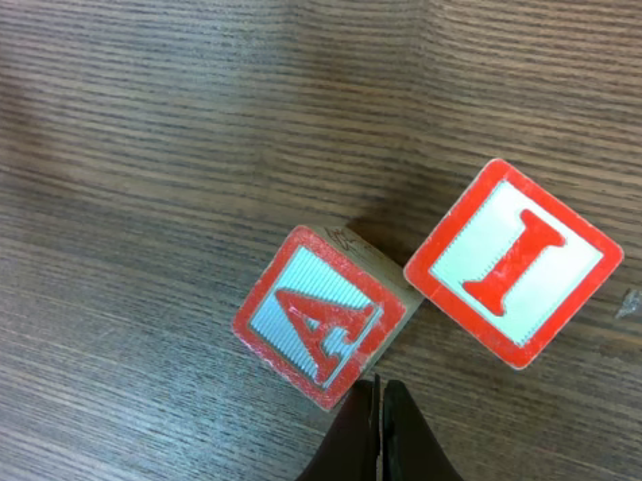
The span of the red-framed cube @ 514,260 from edge to edge is 29mm.
From the look of it, the red-framed cube @ 514,260 is 82mm from the camera.
